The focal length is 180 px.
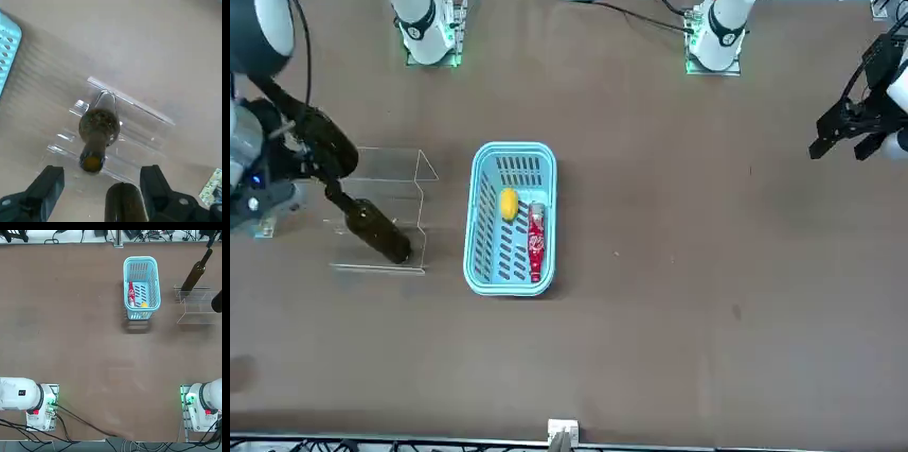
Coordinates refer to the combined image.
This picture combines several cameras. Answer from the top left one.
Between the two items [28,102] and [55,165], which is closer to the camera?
[28,102]

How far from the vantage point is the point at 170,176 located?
1.918 ft

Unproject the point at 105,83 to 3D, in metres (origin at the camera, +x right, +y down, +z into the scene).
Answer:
(-0.015, -0.079, 0.522)

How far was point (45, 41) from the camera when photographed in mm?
498

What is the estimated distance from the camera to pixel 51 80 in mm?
520

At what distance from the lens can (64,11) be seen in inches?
18.97

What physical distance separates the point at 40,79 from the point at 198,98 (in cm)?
47.0

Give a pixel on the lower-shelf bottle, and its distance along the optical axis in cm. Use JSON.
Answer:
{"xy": [97, 131], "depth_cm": 26.1}

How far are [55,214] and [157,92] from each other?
537 millimetres

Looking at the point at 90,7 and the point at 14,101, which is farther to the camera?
the point at 14,101

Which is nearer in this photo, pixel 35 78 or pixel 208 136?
pixel 35 78

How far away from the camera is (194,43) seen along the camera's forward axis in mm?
499

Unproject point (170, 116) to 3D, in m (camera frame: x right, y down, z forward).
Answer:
(0.181, 0.018, 0.543)

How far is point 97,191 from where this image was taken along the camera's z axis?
23.44 inches

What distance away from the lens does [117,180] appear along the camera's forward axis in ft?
1.93

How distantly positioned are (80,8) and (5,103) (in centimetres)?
34.8

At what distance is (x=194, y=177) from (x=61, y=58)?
56.7cm

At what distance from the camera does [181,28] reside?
0.49 m
